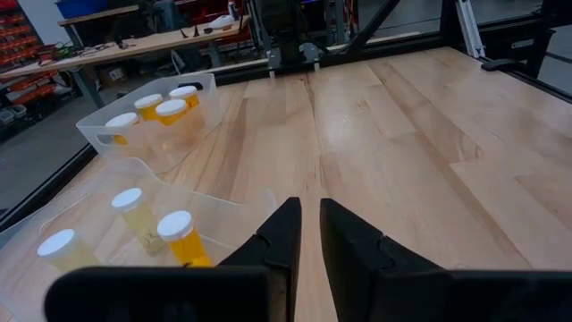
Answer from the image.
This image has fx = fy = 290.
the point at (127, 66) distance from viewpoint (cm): 359.1
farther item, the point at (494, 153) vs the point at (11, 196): point at (11, 196)
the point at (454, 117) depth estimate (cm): 40.6
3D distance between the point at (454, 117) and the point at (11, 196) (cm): 310.8
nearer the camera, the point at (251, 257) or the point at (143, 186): point at (251, 257)
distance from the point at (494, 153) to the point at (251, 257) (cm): 36.0
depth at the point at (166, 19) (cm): 304.8
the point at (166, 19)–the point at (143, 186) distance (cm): 327.3
